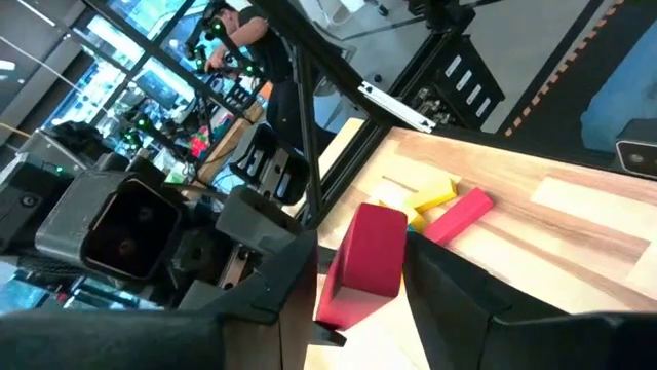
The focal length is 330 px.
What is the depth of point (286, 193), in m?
0.23
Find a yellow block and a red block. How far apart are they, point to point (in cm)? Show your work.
Yellow block: at (438, 193), depth ≈ 44.8 cm
Red block: at (473, 206), depth ≈ 39.6 cm
Gap across the image ≈ 2.9 cm
Depth gap = 44.8 − 39.6 = 5.2 cm
Total distance = √(gap across the image² + depth gap²) = √(2.9² + 5.2²) = 6.0 cm
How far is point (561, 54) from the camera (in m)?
1.52
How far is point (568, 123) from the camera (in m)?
1.32
